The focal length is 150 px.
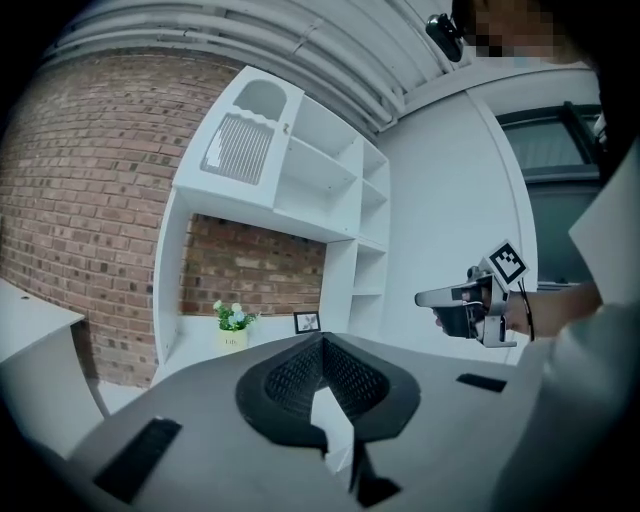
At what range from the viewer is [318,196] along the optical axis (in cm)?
81.0

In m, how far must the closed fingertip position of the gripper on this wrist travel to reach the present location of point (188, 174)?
0.481

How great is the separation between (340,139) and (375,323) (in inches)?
43.87

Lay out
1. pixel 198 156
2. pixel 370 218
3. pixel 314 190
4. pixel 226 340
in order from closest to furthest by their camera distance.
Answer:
pixel 198 156 < pixel 226 340 < pixel 314 190 < pixel 370 218

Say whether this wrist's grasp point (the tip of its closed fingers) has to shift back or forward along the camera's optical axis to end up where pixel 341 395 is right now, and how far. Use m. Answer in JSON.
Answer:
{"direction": "back", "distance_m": 0.033}

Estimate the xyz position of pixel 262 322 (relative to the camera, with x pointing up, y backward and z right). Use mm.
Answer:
(-335, -701, -292)

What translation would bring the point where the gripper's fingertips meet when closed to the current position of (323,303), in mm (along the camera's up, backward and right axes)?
(-212, -717, 10)

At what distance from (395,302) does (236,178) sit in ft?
4.075

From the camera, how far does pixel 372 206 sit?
976 mm

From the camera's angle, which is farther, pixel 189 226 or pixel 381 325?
pixel 381 325

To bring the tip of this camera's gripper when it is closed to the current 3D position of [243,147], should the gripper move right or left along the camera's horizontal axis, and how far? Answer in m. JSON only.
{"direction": "left", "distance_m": 0.245}

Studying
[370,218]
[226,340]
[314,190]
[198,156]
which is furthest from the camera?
[370,218]

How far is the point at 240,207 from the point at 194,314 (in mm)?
539

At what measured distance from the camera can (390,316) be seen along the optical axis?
109.4cm

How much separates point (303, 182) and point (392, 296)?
1.039m

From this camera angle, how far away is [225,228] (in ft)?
1.991

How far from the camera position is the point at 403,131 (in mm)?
1157

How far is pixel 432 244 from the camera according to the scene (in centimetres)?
93.1

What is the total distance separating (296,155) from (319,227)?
13.19 inches

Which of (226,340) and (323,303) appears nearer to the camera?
(226,340)

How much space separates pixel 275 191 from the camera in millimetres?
445

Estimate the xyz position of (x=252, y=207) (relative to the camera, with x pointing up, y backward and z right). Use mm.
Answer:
(153, -436, -211)

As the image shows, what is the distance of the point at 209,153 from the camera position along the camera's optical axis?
320 millimetres

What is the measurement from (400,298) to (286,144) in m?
1.198

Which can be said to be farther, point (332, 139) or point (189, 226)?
point (332, 139)

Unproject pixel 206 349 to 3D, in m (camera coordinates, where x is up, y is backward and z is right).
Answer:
(-0.398, -0.492, -0.485)

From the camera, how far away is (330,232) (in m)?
0.663
